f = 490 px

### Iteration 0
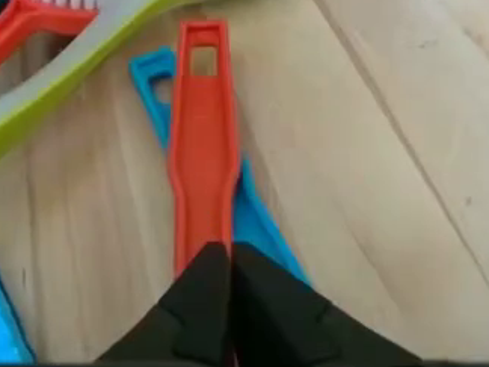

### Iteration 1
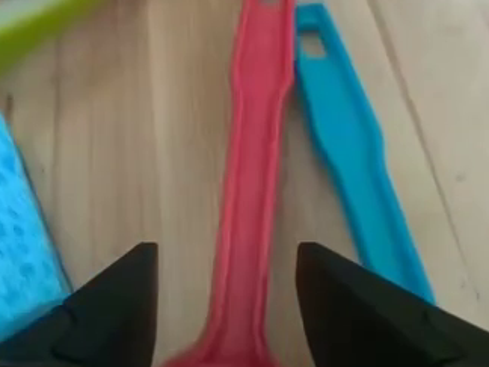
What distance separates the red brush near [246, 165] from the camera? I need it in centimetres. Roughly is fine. 15
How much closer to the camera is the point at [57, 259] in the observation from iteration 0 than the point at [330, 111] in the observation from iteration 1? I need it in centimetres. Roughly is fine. 3
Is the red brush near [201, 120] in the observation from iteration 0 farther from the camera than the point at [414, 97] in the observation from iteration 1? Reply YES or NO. NO
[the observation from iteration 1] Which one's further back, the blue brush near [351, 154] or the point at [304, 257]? blue brush near [351, 154]
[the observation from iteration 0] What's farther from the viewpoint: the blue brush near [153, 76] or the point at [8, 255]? blue brush near [153, 76]
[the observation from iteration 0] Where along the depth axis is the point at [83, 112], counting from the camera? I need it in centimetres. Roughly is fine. 17
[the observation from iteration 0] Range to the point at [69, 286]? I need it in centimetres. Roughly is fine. 13
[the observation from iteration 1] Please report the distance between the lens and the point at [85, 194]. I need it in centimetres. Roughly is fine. 15
